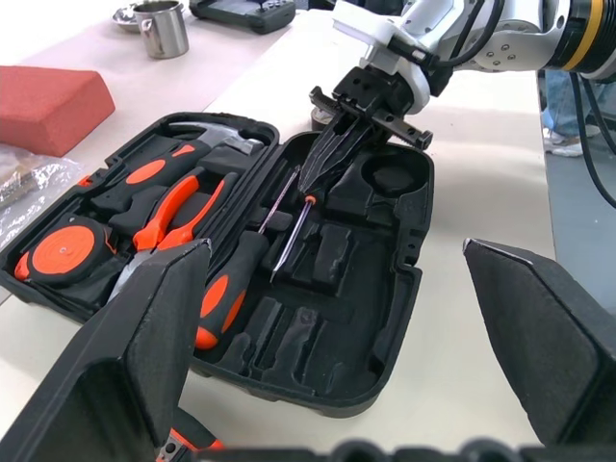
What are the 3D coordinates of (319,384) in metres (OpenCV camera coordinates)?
(0.007, 0.087, 0.217)

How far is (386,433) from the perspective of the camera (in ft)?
0.68

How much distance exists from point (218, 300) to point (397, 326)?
113mm

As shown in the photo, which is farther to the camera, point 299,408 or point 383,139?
point 383,139

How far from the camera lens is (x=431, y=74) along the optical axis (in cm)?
28.4

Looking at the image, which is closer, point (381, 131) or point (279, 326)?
point (279, 326)

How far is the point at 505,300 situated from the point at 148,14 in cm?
64.8

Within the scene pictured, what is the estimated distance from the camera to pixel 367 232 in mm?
305

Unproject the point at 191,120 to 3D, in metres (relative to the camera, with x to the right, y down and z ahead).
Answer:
(-0.124, -0.120, 0.408)

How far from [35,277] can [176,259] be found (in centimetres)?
24.2

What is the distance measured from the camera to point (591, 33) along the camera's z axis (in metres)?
0.28

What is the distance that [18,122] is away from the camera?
38.6 cm

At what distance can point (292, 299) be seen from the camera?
0.26 metres

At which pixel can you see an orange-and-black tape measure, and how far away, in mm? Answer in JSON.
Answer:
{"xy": [64, 252], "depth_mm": 274}

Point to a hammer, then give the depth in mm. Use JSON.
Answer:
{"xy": [207, 134], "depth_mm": 386}

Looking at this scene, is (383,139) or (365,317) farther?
(383,139)

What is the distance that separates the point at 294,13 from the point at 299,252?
1.913 ft

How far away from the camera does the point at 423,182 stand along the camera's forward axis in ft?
1.07

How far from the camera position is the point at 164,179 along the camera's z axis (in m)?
0.34
